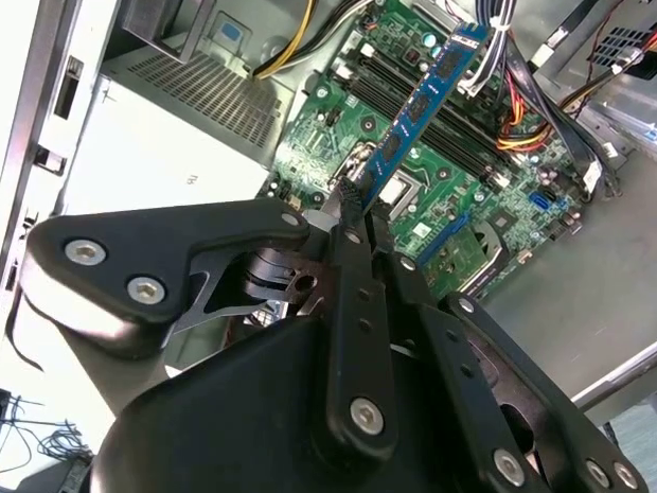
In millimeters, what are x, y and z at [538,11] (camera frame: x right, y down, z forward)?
(147, -165, 290)

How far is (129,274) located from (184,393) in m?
0.024

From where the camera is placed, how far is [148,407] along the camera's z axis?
2.24 inches

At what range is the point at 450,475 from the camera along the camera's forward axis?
0.069 m

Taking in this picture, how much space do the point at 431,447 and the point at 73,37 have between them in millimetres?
181

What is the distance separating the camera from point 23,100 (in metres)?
0.161

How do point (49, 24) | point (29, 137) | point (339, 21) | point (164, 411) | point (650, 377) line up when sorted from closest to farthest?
point (164, 411)
point (49, 24)
point (29, 137)
point (650, 377)
point (339, 21)

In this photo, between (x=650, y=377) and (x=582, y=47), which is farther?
(x=582, y=47)

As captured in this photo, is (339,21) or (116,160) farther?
(339,21)

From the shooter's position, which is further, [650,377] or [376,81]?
[376,81]

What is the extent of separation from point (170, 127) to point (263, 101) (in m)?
0.096

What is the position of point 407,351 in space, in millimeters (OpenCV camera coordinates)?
(18, 23, 95)

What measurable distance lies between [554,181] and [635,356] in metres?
0.147

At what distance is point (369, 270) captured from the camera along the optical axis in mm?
109

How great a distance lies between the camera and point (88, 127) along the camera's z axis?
0.599 feet

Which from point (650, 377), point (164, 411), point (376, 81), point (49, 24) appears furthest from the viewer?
point (376, 81)

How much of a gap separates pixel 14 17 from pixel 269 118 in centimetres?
12.8

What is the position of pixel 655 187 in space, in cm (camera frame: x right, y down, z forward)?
(24.2, -4.4, 30.9)

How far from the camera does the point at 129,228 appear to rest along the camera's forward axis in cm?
8.2

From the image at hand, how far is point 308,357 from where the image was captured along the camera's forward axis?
7.8cm

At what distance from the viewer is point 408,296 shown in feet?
0.360

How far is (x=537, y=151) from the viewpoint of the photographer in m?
0.329

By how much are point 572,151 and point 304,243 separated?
0.215 m
